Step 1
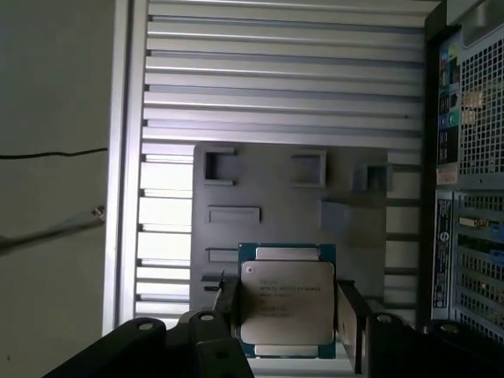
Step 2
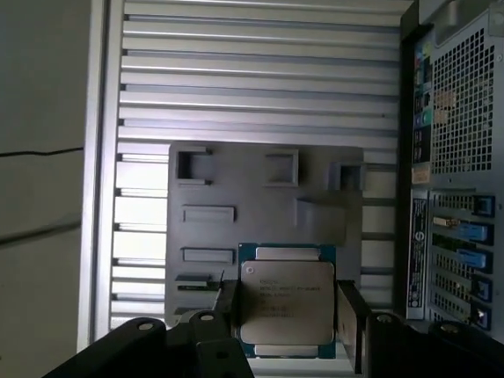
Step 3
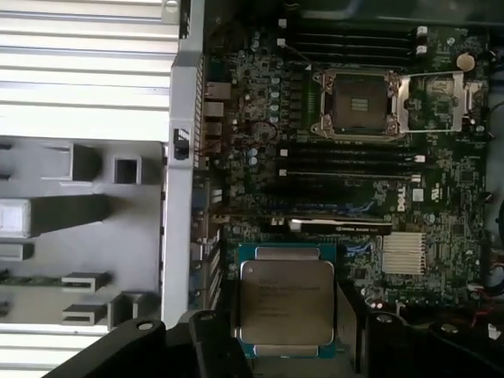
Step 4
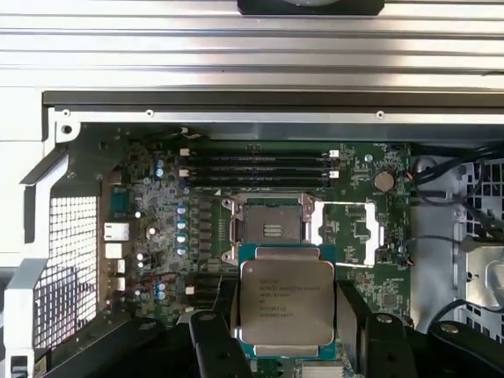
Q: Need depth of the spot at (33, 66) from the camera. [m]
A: approx. 0.381 meters
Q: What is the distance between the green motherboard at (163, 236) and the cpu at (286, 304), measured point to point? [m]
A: approx. 0.227 meters
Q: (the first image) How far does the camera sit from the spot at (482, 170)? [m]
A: approx. 0.300 meters
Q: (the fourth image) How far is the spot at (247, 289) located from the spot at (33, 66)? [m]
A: approx. 0.371 meters
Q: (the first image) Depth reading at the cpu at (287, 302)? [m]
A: approx. 0.157 meters
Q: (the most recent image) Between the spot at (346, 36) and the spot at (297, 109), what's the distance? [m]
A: approx. 0.215 meters
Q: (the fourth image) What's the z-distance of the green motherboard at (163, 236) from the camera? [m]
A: approx. 0.359 meters
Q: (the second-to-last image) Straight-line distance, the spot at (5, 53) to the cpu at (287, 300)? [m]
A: approx. 0.432 meters
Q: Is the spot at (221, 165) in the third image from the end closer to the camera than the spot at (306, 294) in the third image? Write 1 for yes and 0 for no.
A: 0
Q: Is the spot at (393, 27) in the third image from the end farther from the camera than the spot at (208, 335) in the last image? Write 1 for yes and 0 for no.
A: 1
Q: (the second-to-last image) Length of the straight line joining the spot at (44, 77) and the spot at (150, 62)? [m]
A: approx. 0.122 meters
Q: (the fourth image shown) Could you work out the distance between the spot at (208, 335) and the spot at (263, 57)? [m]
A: approx. 0.332 meters
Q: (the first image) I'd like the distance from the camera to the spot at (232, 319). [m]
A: approx. 0.130 meters
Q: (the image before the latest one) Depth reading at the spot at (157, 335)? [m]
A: approx. 0.100 meters
